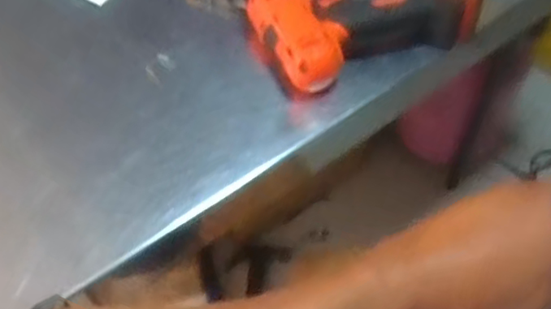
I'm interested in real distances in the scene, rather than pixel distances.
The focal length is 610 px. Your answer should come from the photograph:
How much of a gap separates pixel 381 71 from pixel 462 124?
0.801 meters

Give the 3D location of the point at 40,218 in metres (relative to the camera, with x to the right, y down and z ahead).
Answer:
(-0.170, 0.047, 0.441)

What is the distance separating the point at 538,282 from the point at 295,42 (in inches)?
10.50

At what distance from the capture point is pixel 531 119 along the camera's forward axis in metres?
1.380

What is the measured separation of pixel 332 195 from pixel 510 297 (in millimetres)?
998

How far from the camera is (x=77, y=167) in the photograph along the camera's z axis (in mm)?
475

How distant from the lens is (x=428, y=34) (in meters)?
0.537

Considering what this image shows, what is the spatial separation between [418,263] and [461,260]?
0.082 feet

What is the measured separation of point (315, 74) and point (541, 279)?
9.73 inches

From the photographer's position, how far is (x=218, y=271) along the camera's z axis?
1170 mm

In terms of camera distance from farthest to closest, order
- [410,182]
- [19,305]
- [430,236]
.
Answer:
[410,182] → [19,305] → [430,236]

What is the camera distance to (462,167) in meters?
1.392

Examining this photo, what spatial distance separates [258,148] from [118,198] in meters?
0.116

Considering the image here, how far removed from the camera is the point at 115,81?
0.535 meters

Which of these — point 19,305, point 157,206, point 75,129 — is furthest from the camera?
point 75,129

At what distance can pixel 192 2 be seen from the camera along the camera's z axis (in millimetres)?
594

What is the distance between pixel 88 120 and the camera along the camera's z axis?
1.670 ft

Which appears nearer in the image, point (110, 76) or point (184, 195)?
point (184, 195)

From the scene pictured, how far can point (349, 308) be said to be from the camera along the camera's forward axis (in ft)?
0.890

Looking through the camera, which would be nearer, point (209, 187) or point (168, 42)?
point (209, 187)

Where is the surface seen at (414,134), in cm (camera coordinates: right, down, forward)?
(28.6, -4.1, 123.5)

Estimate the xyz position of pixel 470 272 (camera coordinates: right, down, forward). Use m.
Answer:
(0.101, 0.062, 0.310)

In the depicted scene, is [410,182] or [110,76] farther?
[410,182]
